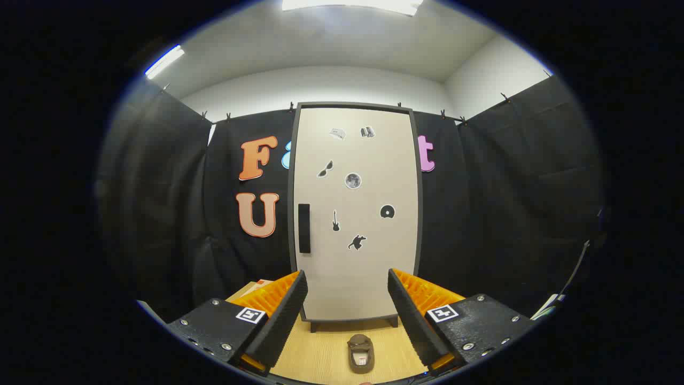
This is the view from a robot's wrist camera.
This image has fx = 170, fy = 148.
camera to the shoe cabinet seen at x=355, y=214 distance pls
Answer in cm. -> Around 43.6 cm.
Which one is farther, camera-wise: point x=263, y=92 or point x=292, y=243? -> Point x=263, y=92.
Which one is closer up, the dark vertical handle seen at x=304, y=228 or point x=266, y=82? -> The dark vertical handle seen at x=304, y=228.
